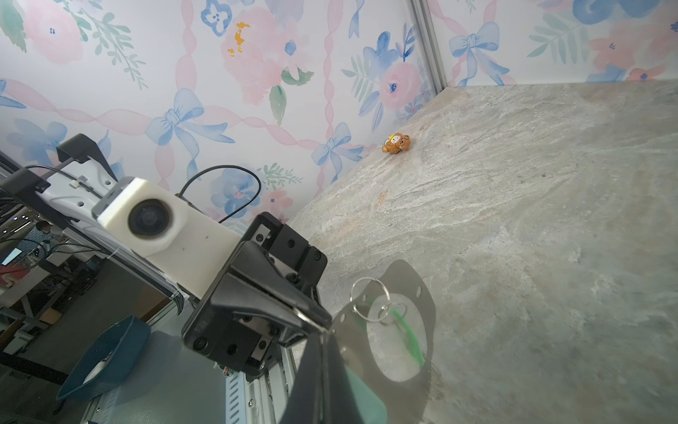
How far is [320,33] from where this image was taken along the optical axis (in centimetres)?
60.9

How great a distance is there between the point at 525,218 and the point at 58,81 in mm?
885

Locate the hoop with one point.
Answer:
(370,300)

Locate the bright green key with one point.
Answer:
(406,334)

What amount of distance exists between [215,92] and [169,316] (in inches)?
24.33

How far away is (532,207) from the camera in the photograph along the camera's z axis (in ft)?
1.147

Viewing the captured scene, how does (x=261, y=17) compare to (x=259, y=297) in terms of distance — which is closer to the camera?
(x=259, y=297)

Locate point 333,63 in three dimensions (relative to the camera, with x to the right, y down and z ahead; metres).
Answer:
(0.025, -0.378, 0.648)

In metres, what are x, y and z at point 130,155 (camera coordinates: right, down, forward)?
(-0.462, -0.126, 0.567)

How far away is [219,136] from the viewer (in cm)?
61.7

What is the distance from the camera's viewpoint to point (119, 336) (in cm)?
73.0

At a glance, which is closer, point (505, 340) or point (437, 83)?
point (505, 340)

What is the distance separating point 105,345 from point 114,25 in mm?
818

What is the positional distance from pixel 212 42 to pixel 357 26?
0.371 m

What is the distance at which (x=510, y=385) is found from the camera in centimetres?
24.0

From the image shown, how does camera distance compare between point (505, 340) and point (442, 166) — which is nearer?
point (505, 340)

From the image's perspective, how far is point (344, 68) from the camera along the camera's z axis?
0.662 meters

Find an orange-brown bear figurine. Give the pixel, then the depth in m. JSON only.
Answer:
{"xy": [395, 142], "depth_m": 0.612}

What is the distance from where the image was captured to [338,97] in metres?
0.688

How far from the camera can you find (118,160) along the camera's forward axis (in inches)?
22.13

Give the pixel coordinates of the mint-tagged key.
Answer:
(362,396)
